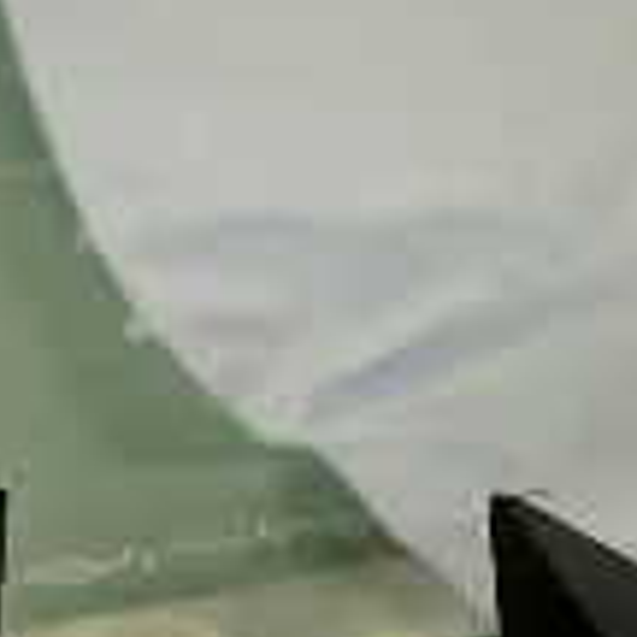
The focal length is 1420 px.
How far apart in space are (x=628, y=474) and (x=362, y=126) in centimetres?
17.1

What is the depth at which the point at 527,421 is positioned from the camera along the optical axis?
38.6 centimetres

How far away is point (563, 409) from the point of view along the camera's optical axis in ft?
1.274

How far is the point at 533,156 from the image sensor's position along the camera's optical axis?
32.4cm

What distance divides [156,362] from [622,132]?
12.0cm

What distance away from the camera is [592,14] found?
305 millimetres

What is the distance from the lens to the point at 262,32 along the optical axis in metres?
0.273

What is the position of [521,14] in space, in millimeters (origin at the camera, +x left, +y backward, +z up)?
(-42, -297, 63)

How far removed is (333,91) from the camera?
0.289 m

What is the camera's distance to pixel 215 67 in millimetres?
274

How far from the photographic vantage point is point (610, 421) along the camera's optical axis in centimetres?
40.1

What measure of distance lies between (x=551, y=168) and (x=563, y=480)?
11.6cm

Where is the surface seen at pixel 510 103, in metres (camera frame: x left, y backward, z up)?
(-0.042, -0.312, 0.047)

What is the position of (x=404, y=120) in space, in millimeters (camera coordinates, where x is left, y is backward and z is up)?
(-18, -302, 42)

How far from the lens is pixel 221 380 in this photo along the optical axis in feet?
1.077

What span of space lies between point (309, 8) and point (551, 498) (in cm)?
18.8
